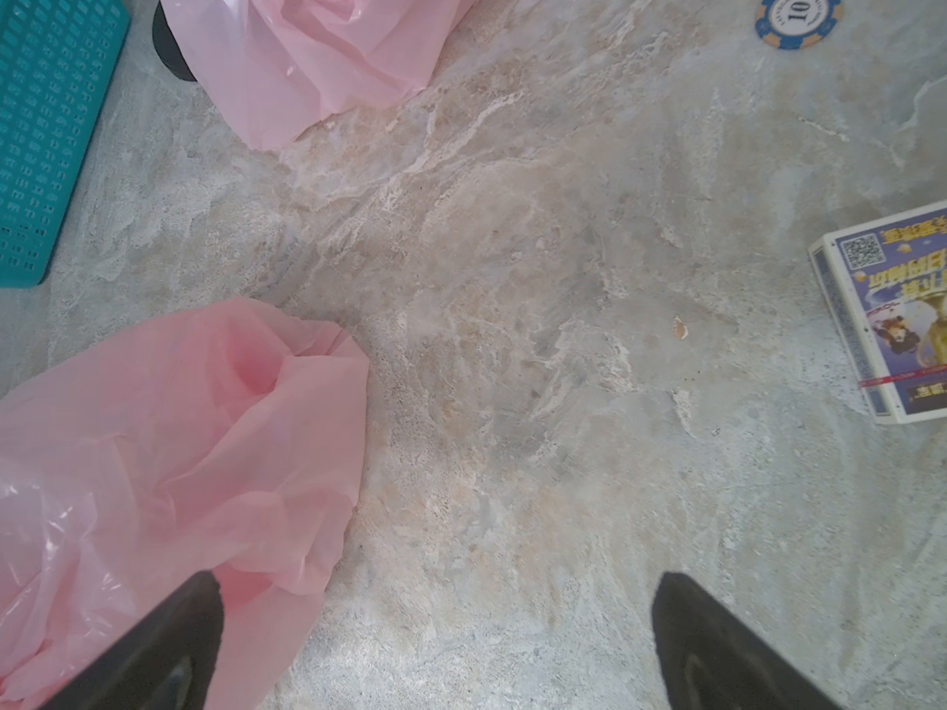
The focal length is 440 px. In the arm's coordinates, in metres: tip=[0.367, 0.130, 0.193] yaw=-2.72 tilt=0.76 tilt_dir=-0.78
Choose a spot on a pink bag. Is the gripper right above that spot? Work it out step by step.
Pink bag: at (313, 11)
Going straight down, the gripper lands at: (536, 500)
Offset right in the picture ≈ -0.104 m
Offset up in the picture ≈ 0.253 m
Picture right, in the arm's axes = (cos(yaw), sin(yaw)) = (cos(-2.72), sin(-2.72)) = (-0.912, -0.409)
Picture up, in the arm's axes = (-sin(yaw), cos(yaw)) = (0.409, -0.912)
Move = offset right · picture right + offset up · picture up = -0.104 · (-0.912, -0.409) + 0.253 · (0.409, -0.912) = (0.198, -0.188) m
New position = tip + move = (0.367, 0.130) + (0.198, -0.188) = (0.565, -0.058) m
Length of the move = √(0.198² + (-0.188)²) = 0.273 m
Lined up (within 0.02 m)? 0.273 ≥ 0.02, so no
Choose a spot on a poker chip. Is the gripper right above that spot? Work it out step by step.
Poker chip: at (801, 8)
Going straight down, the gripper lands at: (536, 500)
Offset right in the picture ≈ 0.165 m
Offset up in the picture ≈ 0.265 m
Picture right, in the arm's axes = (cos(yaw), sin(yaw)) = (cos(-2.72), sin(-2.72)) = (-0.912, -0.409)
Picture up, in the arm's axes = (-sin(yaw), cos(yaw)) = (0.409, -0.912)
Move = offset right · picture right + offset up · picture up = 0.165 · (-0.912, -0.409) + 0.265 · (0.409, -0.912) = (-0.042, -0.309) m
New position = tip + move = (0.367, 0.130) + (-0.042, -0.309) = (0.325, -0.179) m
Length of the move = √((-0.042)² + (-0.309)²) = 0.312 m
Lined up (within 0.02 m)? 0.312 ≥ 0.02, so no
